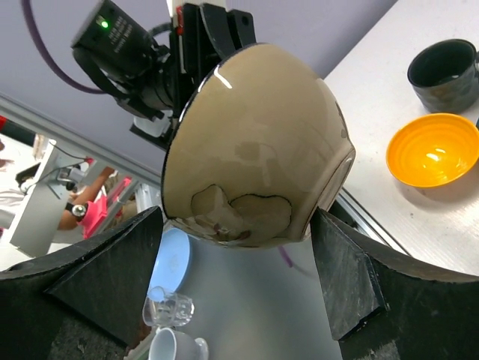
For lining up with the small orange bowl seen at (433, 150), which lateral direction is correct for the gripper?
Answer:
right
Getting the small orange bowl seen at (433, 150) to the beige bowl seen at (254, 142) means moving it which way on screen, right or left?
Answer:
left
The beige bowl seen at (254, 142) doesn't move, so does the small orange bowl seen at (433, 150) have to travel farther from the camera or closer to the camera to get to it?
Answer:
closer
